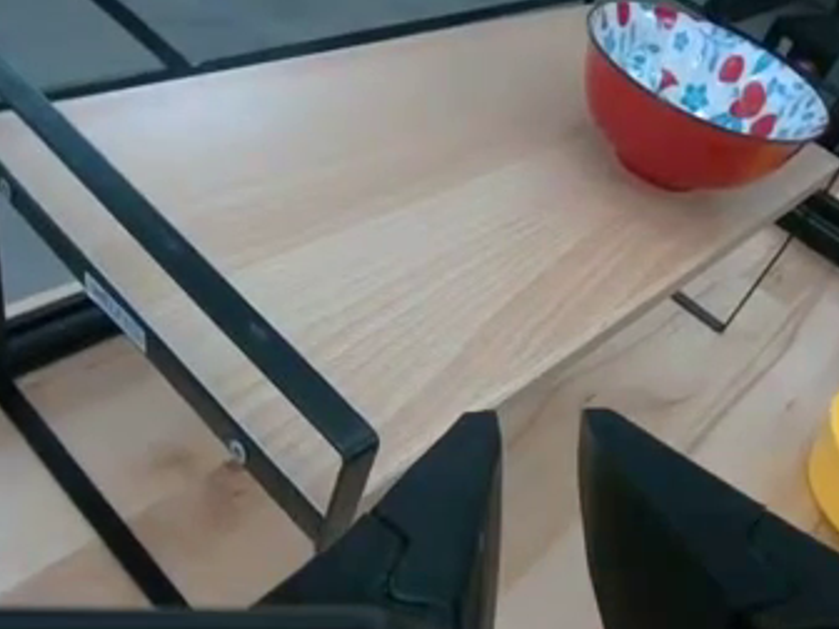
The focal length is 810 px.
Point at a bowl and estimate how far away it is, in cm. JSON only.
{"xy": [685, 141], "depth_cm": 34.9}
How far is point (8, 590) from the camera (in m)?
0.314
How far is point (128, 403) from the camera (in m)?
0.391
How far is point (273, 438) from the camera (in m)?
0.221
